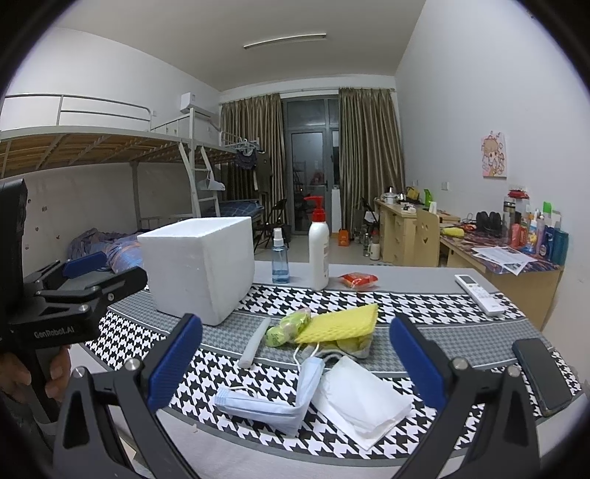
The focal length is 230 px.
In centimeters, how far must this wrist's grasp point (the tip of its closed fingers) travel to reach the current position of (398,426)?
18.0

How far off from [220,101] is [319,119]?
2.063 metres

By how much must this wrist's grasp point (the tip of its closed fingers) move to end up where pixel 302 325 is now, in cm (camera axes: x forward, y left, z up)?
(18.2, -0.9, -6.9)

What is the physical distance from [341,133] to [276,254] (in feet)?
11.938

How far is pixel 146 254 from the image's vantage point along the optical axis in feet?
1.159

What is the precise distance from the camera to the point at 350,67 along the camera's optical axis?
286.7 centimetres

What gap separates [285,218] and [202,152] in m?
2.079

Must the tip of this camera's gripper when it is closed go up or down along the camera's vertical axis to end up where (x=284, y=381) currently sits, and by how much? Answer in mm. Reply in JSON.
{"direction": "down", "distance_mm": 123}

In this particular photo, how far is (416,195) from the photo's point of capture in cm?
266.1

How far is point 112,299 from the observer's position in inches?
4.29

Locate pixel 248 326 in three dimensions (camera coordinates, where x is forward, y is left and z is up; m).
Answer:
(0.362, 0.079, -0.127)

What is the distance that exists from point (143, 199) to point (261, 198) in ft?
6.937

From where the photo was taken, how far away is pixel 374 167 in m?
3.473

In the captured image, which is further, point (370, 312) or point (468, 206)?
point (468, 206)

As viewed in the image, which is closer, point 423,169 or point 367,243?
point 423,169

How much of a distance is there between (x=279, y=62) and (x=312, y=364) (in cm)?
411.1

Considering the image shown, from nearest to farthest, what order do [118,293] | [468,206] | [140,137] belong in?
[118,293]
[140,137]
[468,206]

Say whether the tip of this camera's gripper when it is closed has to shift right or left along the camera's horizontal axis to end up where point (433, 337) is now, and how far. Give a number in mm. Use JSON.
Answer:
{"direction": "right", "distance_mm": 218}

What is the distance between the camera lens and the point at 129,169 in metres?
2.021

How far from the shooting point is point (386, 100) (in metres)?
3.076

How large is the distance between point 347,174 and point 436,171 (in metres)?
1.746

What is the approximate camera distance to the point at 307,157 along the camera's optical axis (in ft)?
12.614

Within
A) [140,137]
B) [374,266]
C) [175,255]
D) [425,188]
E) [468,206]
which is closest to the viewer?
[175,255]

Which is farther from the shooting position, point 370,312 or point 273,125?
point 273,125

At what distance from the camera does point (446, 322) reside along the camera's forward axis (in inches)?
12.76

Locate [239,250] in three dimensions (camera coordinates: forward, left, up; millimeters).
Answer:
(421, 105, 1)

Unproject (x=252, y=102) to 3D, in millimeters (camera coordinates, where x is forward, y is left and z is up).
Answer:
(3542, 817, 2799)
